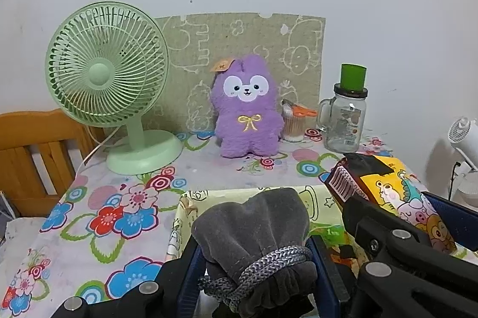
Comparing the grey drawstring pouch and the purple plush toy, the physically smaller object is the grey drawstring pouch.
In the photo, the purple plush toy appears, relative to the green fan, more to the right.
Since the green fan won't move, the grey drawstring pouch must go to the left in the image to meet it.
